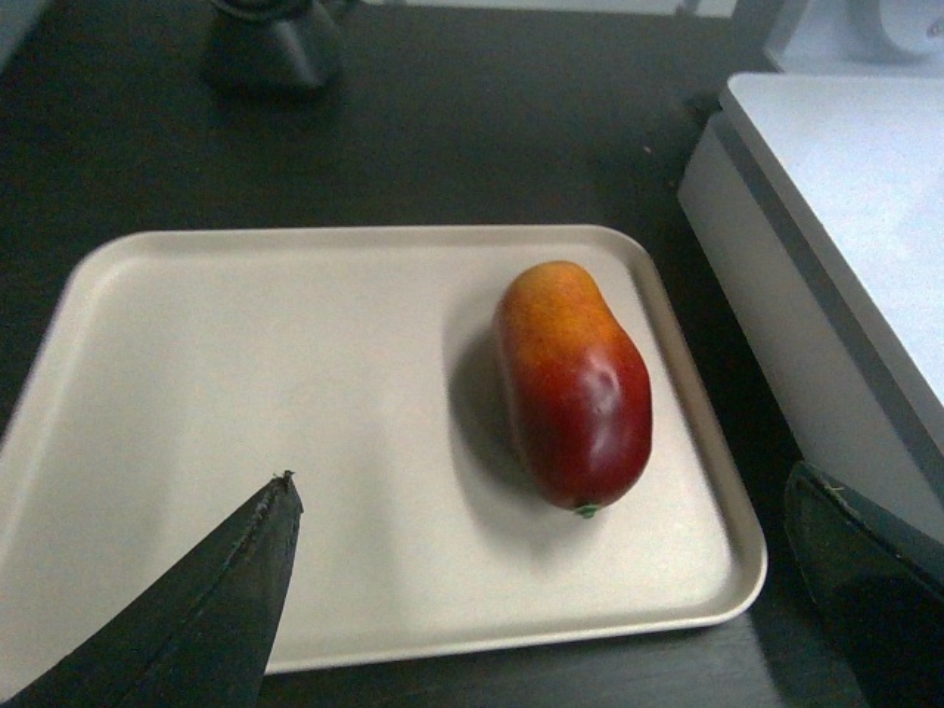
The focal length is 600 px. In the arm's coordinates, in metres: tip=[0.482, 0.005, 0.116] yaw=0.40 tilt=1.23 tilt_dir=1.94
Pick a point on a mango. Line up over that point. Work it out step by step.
Mango: pixel (571, 385)
Where the gripper would land: (481, 685)
Offset right in the picture ≈ 0.030 m
Offset up in the picture ≈ 0.089 m
Picture right, in the arm's axes = (cos(yaw), sin(yaw)) = (cos(0.40), sin(0.40)) = (0.921, 0.389)
Picture up, in the arm's axes = (-sin(yaw), cos(yaw)) = (-0.389, 0.921)
Move = offset right × picture right + offset up × picture up = 0.030 × (0.921, 0.389) + 0.089 × (-0.389, 0.921) = (-0.007, 0.094) m
Target = tip + move = (0.482, 0.005) + (-0.007, 0.094) = (0.475, 0.099) m
Length of the move = √((-0.007)² + 0.094²) = 0.094 m
Lined up before moving (within 0.02 m)? 0.094 ≥ 0.02, so no
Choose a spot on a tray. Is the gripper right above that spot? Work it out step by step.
Tray: pixel (221, 370)
Where the gripper would land: (481, 685)
Offset right in the picture ≈ -0.122 m
Offset up in the picture ≈ 0.131 m
Picture right, in the arm's axes = (cos(yaw), sin(yaw)) = (cos(0.40), sin(0.40)) = (0.921, 0.389)
Picture up, in the arm's axes = (-sin(yaw), cos(yaw)) = (-0.389, 0.921)
Move = offset right × picture right + offset up × picture up = -0.122 × (0.921, 0.389) + 0.131 × (-0.389, 0.921) = (-0.163, 0.073) m
Target = tip + move = (0.482, 0.005) + (-0.163, 0.073) = (0.319, 0.078) m
Length of the move = √((-0.163)² + 0.073²) = 0.179 m
Lined up (within 0.02 m)? 0.179 ≥ 0.02, so no
